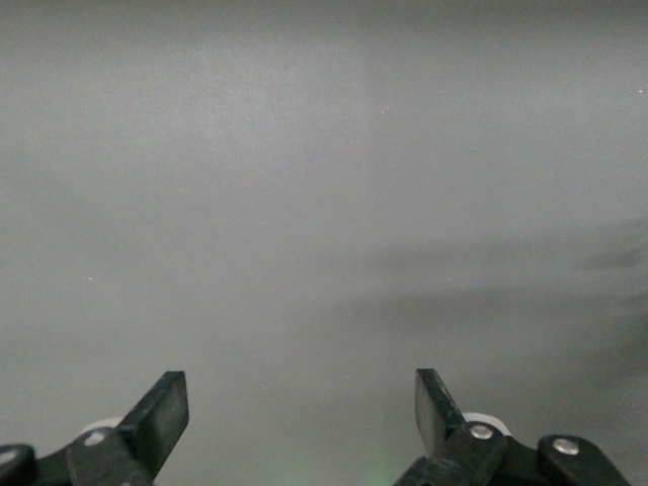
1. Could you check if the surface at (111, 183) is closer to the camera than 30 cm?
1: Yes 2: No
2
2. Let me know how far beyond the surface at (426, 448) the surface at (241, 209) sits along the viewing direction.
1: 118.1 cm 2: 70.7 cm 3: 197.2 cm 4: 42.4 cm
4
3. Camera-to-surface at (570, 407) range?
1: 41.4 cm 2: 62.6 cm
2
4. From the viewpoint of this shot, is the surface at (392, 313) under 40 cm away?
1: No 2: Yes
1
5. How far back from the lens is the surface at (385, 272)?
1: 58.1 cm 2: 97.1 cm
1
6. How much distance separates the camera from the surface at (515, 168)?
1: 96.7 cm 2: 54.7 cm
2
